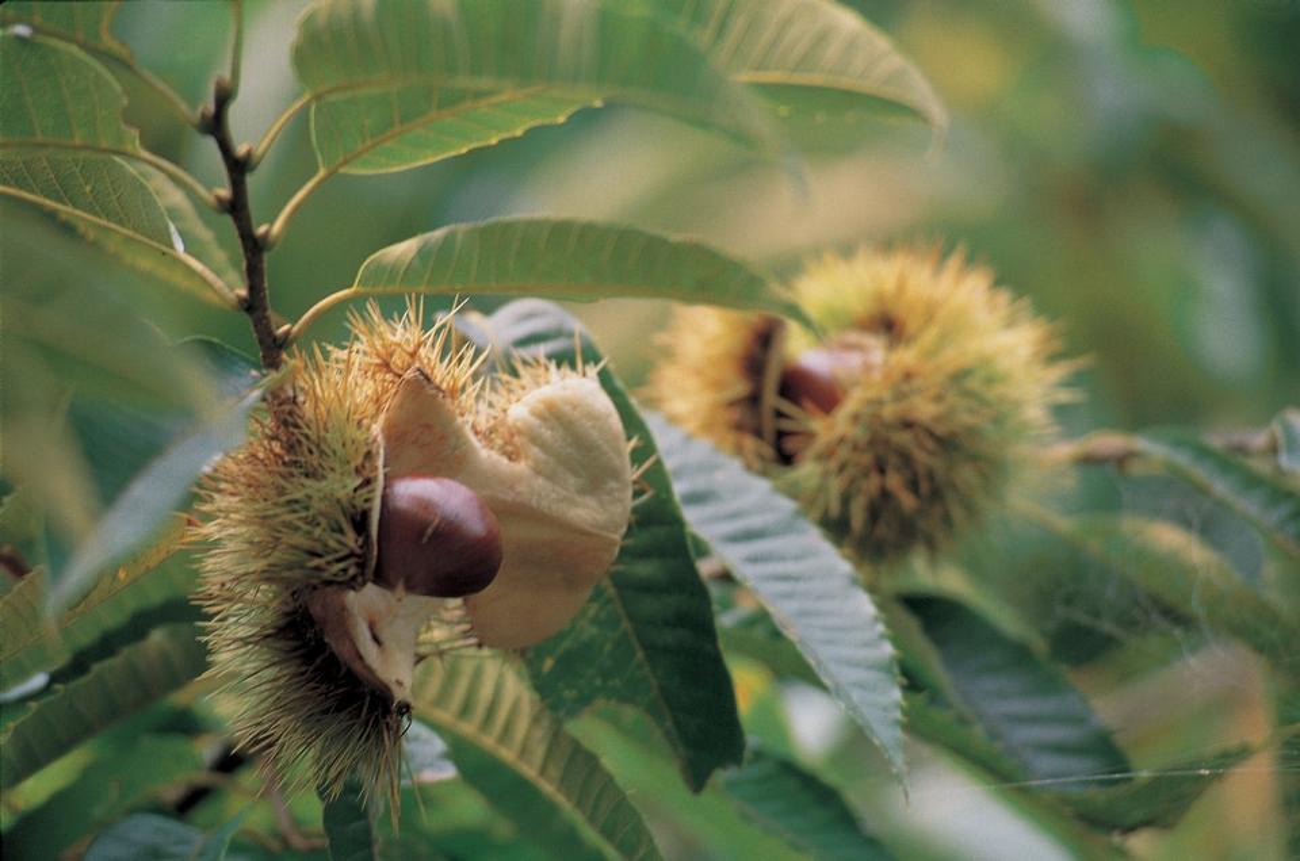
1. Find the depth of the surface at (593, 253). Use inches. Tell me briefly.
16.3 in, roughly.
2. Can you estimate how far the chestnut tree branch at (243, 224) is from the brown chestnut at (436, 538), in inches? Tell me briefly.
Just about 2.9 in.
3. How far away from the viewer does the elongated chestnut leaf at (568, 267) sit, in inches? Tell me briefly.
The depth is 16.2 in.
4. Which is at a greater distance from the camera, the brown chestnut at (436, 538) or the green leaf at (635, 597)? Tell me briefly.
The farther one is the green leaf.
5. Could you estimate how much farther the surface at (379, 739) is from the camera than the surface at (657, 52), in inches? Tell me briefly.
Estimated 2.4 in.
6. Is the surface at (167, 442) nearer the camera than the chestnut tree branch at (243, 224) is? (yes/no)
yes
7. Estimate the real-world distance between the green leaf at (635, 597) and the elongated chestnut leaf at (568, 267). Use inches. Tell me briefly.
3.3 in
